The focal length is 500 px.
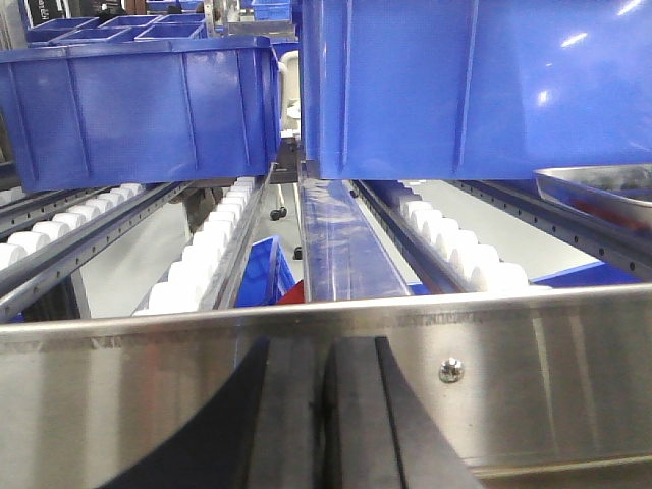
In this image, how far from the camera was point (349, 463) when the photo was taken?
7.1 cm

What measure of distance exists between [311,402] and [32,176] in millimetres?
674

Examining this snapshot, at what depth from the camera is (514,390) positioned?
17.1 centimetres

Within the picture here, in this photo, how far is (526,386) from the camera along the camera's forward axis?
171 millimetres

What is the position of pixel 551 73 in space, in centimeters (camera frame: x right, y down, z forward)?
(20.7, -12.9, 43.9)

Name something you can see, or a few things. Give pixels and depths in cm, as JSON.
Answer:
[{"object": "white roller lanes", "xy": [215, 256], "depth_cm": 35.6}]

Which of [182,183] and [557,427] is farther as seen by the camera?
[182,183]

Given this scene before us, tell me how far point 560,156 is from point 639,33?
0.382 ft

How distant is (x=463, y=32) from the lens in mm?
424

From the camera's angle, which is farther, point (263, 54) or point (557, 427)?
point (263, 54)

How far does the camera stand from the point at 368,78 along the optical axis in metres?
0.44

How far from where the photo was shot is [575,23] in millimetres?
428

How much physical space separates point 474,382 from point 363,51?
1.080 feet

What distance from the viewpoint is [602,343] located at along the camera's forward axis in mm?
176

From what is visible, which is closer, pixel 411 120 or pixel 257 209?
pixel 411 120

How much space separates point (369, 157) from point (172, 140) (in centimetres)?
30.8

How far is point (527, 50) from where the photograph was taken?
43.1cm

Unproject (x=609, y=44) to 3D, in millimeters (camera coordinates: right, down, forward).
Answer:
(252, -152, 431)
